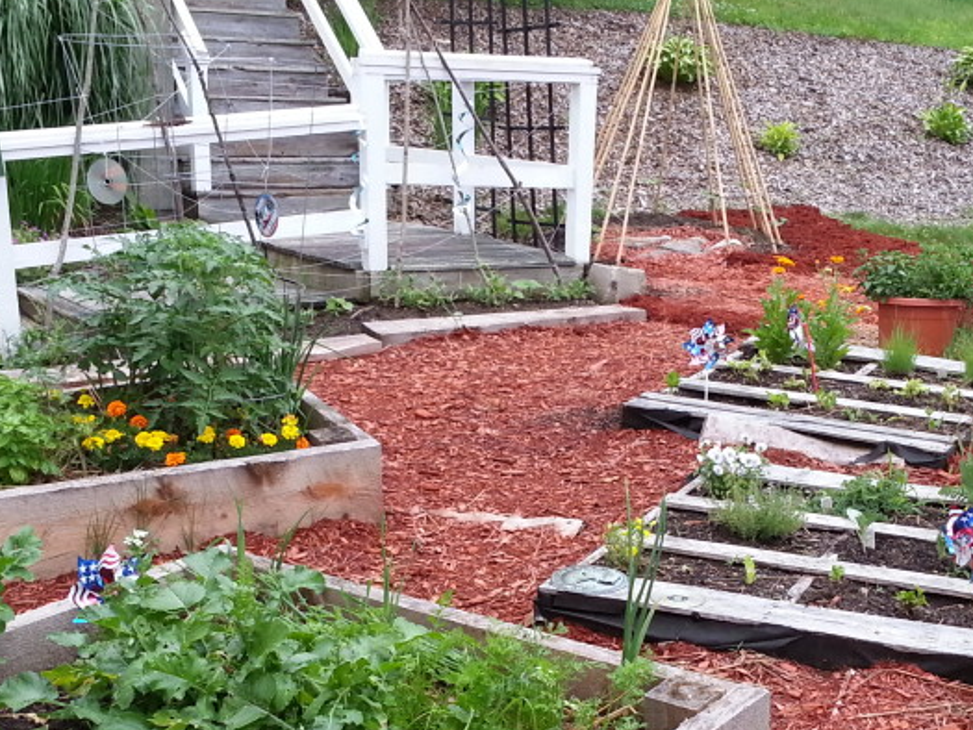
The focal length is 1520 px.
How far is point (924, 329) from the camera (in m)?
6.770
